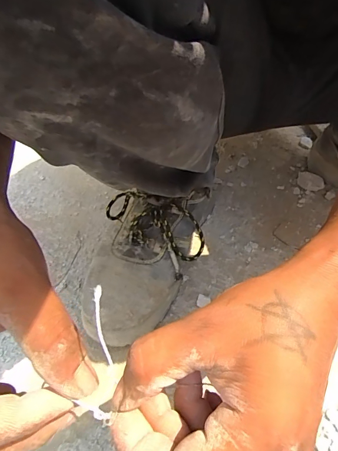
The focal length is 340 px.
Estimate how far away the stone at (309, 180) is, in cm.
53.2
